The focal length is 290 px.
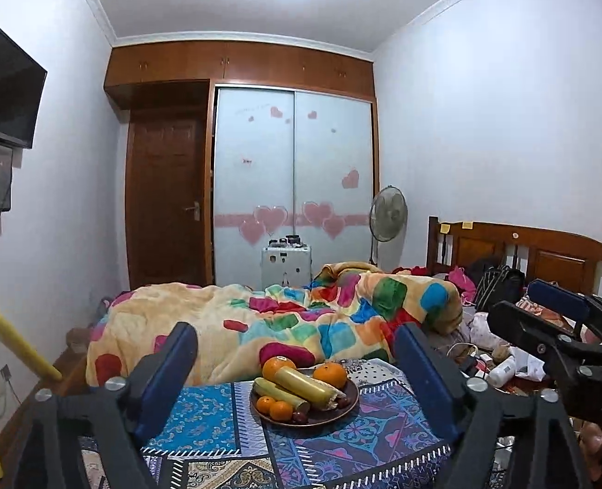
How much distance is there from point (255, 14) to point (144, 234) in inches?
91.96

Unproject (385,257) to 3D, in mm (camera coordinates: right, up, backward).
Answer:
(752, -115, -2459)

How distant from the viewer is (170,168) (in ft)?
8.549

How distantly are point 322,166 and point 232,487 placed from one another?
2408 millimetres

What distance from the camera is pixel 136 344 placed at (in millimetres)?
712

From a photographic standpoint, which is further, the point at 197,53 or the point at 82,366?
the point at 197,53

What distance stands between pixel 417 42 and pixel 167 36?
215.1cm

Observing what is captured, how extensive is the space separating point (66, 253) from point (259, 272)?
61.33 inches

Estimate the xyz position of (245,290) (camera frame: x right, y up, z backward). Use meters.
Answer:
(-0.258, -0.216, -1.301)

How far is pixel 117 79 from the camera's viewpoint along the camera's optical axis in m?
1.787

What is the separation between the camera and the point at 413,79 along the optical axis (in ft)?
6.204

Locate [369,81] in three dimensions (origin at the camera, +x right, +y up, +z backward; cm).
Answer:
(68.8, 162.5, -244.6)

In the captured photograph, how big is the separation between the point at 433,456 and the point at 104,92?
298.0 centimetres

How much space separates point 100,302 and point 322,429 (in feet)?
7.798

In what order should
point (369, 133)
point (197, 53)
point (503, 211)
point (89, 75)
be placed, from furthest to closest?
point (369, 133)
point (197, 53)
point (89, 75)
point (503, 211)

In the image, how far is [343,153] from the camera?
2467 mm

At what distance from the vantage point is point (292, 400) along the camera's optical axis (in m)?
0.416

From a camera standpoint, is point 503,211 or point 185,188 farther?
point 185,188

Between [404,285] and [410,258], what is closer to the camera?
[404,285]

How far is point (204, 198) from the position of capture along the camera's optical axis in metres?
2.172

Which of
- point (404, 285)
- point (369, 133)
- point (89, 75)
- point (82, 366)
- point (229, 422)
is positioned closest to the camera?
point (229, 422)

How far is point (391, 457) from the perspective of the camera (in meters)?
0.302

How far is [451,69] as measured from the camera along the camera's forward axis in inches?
58.12
